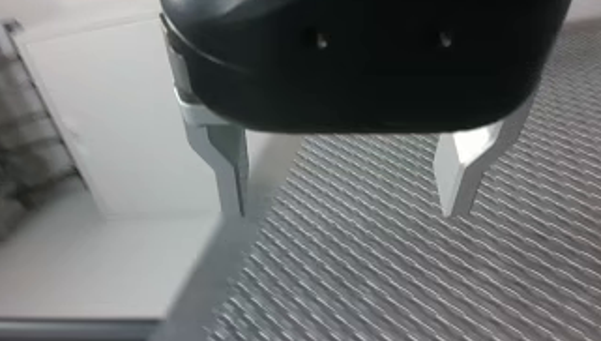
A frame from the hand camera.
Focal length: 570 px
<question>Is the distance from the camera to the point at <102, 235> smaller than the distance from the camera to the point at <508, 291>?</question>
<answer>no</answer>
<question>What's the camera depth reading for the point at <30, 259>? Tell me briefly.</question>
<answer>1.98 meters or so.</answer>
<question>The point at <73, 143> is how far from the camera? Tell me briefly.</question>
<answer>Close to 1.89 meters.</answer>
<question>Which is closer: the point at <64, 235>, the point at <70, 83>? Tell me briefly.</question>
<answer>the point at <70, 83></answer>
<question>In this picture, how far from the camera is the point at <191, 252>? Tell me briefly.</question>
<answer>Somewhere near 1.81 meters.</answer>
